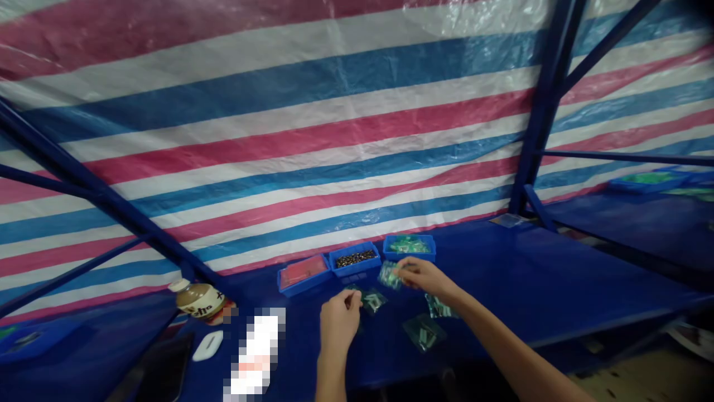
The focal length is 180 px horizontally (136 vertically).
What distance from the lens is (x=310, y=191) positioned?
0.570 metres

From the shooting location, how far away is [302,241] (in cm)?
65.9

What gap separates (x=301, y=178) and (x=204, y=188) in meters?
0.273

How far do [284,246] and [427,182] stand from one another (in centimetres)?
59.9

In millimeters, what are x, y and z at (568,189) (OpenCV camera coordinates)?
(801, -64, 661)

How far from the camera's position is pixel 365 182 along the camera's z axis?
54.9cm

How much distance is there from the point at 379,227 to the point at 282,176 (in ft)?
1.318

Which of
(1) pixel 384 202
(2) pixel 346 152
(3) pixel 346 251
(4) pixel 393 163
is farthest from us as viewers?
(1) pixel 384 202

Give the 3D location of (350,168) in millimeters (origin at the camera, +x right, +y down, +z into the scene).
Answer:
(-17, -129, 507)

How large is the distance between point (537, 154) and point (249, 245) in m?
1.019

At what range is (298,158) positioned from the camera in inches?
18.54

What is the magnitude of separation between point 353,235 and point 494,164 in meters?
0.561

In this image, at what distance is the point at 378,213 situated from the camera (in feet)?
2.161

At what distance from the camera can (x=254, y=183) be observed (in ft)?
1.766

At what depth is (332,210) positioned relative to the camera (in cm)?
64.2

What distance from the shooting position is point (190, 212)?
52.3 cm

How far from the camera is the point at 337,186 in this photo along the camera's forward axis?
56.1 cm

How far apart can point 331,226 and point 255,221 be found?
0.859 feet

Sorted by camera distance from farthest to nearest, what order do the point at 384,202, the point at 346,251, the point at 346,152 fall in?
the point at 384,202 → the point at 346,251 → the point at 346,152

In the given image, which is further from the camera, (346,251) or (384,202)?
(384,202)

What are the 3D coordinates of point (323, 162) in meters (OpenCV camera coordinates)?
(-0.090, -0.146, 0.482)

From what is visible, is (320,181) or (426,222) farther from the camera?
(426,222)

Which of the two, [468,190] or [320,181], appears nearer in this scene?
[320,181]
